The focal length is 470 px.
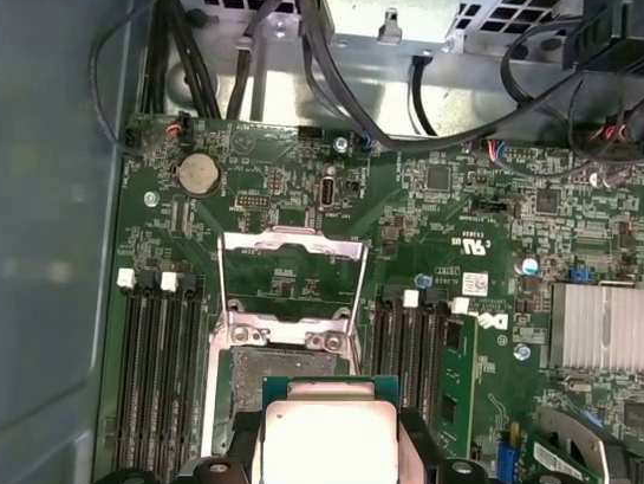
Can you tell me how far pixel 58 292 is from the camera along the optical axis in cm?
18.5

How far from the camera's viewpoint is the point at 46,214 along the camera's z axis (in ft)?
0.563

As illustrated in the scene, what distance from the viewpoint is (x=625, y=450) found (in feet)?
0.578

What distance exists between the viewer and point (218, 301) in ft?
0.768

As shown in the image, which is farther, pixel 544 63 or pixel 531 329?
pixel 544 63

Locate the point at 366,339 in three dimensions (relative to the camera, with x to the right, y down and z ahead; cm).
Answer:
(2.2, 4.9, 23.8)

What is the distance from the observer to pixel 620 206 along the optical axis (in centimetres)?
25.1

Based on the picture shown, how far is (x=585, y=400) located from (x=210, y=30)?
0.922 ft

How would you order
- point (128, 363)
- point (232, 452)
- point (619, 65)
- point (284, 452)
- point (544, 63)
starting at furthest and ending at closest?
point (544, 63)
point (128, 363)
point (619, 65)
point (284, 452)
point (232, 452)

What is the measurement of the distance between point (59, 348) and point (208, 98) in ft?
0.473

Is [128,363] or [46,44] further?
[128,363]

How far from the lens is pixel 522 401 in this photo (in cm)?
24.2

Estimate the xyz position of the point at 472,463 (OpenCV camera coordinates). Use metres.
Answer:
(0.035, 0.051, 0.110)

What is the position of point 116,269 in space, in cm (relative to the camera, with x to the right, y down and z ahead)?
(-10.3, 1.4, 23.1)

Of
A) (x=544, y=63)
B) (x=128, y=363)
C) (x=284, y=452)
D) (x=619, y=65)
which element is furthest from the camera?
(x=544, y=63)

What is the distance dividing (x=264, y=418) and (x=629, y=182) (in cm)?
22.6

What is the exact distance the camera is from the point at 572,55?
200mm

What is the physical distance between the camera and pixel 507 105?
264mm

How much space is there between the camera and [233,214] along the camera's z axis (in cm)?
23.7

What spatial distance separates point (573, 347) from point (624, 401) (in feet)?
0.151

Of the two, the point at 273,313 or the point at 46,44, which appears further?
the point at 273,313

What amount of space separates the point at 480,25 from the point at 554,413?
196 millimetres

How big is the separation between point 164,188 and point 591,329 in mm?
223
